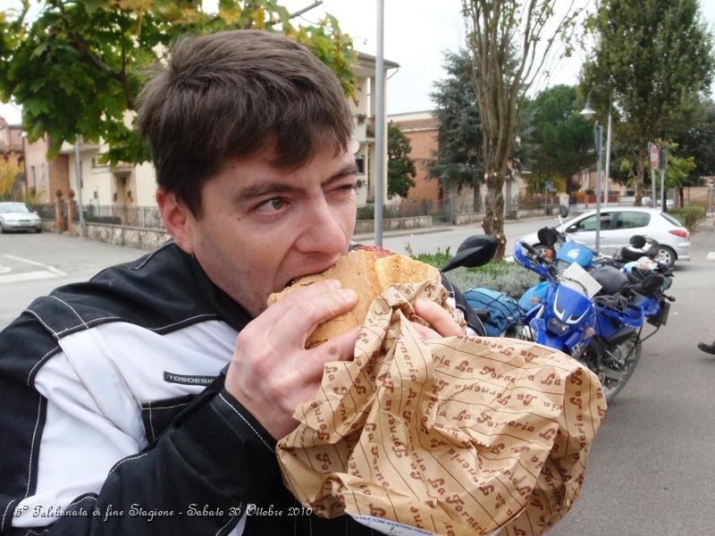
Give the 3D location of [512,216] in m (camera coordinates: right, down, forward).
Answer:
(11.26, -3.73, 42.44)

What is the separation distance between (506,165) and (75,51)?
19.9 feet

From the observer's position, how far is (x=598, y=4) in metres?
8.09

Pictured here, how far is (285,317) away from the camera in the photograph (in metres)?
1.13

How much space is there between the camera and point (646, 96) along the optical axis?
23.3m

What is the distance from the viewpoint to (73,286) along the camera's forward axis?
139 centimetres

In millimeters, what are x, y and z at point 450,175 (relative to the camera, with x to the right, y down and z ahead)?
(6273, -6213, 39250)

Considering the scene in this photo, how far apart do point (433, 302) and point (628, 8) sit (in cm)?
2514

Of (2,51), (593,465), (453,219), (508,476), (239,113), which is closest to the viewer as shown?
(508,476)

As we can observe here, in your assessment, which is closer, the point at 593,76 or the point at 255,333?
the point at 255,333

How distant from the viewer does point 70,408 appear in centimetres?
113

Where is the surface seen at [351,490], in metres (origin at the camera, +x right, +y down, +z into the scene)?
(-0.01, 0.36, 0.96)

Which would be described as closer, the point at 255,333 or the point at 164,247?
the point at 255,333

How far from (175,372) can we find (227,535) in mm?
367

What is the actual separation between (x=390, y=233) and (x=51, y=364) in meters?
28.8

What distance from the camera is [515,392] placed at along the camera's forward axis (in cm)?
105

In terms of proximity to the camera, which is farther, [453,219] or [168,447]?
[453,219]

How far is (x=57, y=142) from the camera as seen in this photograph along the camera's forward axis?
12.4 ft

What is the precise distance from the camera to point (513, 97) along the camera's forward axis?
311 inches

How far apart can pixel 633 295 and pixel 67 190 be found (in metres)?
40.9

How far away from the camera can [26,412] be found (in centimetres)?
115

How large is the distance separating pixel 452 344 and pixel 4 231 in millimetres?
35064

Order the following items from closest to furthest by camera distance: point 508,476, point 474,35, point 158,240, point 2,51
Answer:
point 508,476 → point 2,51 → point 474,35 → point 158,240
